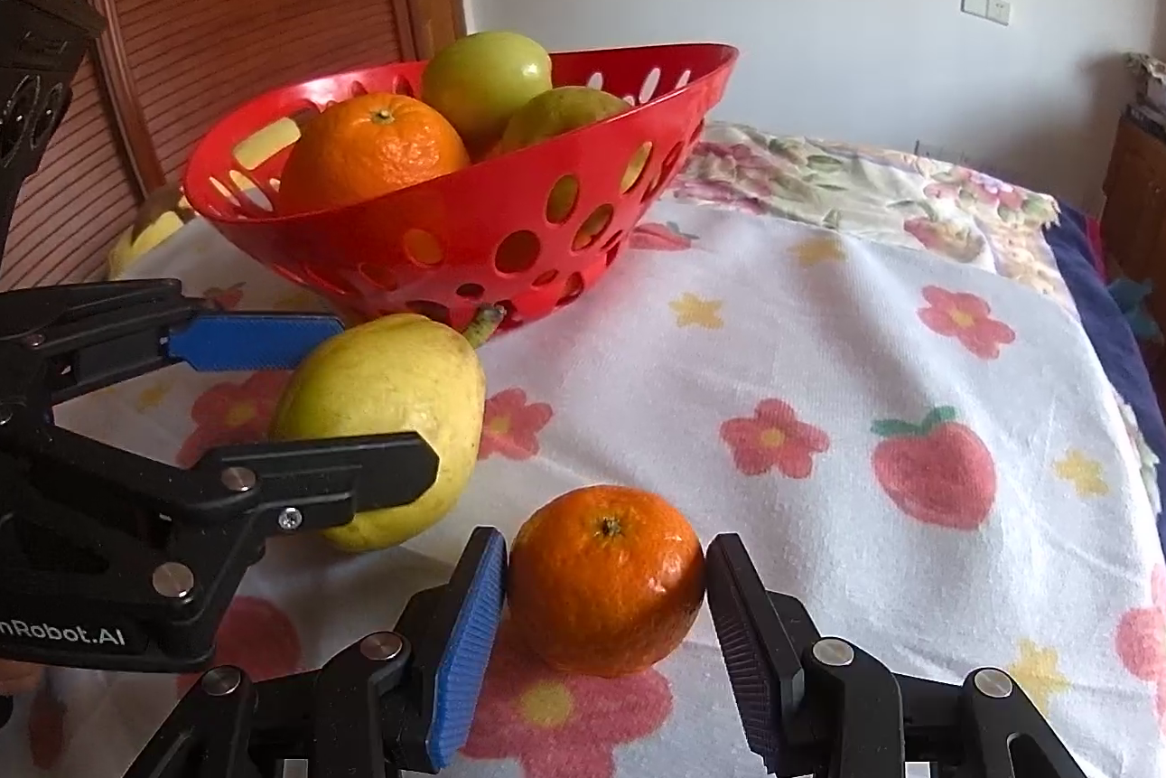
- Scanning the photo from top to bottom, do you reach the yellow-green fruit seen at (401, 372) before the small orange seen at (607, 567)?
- Yes.
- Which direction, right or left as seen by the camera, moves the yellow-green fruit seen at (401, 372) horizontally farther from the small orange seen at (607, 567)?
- Left.
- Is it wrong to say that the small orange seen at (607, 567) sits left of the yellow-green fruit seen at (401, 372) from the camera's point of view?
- Yes.
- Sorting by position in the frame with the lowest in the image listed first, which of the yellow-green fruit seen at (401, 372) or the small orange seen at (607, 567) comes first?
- The small orange.
